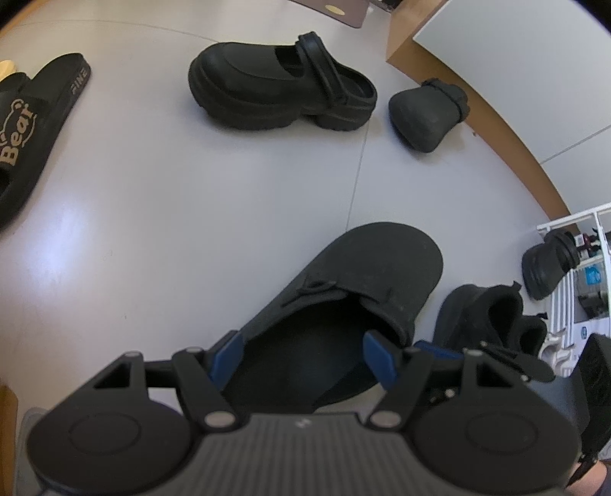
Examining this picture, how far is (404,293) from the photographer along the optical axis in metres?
0.233

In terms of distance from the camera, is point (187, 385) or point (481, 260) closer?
point (187, 385)

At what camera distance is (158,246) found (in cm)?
24.3

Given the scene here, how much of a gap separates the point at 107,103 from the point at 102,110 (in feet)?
0.045

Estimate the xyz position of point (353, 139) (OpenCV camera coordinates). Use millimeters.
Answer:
(73, -187, 371)

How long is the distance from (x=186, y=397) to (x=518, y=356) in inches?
10.68

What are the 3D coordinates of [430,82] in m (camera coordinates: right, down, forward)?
(0.238, -0.350, 0.404)

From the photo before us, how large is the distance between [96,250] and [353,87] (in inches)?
15.07

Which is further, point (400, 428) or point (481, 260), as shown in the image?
point (481, 260)

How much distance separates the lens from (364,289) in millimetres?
211

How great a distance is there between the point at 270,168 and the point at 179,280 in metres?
0.161

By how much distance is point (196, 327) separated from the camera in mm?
240

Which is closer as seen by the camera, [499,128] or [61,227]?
[61,227]

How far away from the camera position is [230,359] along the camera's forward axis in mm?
117

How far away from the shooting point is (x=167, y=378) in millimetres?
86

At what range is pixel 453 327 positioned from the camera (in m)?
0.312

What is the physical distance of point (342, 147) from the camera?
359 mm

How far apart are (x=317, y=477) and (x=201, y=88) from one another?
0.328 meters

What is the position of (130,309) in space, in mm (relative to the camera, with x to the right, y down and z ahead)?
(-156, 36, 220)

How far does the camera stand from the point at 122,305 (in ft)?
0.713

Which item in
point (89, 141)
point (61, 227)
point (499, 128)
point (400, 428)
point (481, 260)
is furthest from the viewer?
point (499, 128)

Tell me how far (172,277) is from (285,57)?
0.902 feet

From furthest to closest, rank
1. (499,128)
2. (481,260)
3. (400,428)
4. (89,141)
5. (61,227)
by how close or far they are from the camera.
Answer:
1. (499,128)
2. (481,260)
3. (89,141)
4. (61,227)
5. (400,428)
